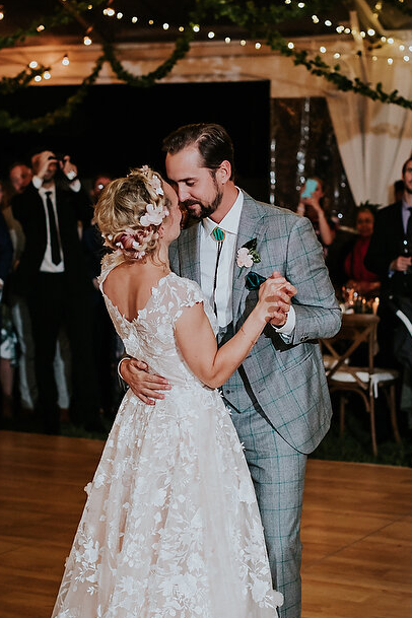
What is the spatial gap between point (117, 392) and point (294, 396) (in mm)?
4943

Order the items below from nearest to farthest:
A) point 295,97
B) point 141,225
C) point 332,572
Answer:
point 141,225 < point 332,572 < point 295,97

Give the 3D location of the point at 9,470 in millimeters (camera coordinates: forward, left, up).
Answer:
(6435, 1093, -897)

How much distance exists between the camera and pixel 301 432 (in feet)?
10.2

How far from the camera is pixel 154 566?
286cm

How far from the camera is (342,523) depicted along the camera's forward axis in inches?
210

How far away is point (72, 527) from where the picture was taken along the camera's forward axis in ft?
17.3

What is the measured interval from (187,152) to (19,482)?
11.7 ft

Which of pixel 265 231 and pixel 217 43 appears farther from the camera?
pixel 217 43

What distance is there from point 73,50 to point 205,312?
27.0 ft

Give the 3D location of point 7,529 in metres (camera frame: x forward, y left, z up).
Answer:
(5.23, 0.90, -0.99)

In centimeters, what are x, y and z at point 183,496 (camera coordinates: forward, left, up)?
(289, 6, -47)

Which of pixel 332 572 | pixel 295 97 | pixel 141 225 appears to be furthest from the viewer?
pixel 295 97

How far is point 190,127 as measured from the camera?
2.98 m

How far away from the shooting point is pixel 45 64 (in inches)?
425

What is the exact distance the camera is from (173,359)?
295cm

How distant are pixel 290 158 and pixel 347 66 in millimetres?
938

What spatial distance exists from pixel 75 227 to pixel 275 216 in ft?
13.8

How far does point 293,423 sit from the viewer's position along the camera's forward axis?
3094 mm

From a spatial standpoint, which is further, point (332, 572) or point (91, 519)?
point (332, 572)

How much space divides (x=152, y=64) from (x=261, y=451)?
25.6ft

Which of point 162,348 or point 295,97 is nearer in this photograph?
point 162,348

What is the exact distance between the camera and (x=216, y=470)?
9.67ft
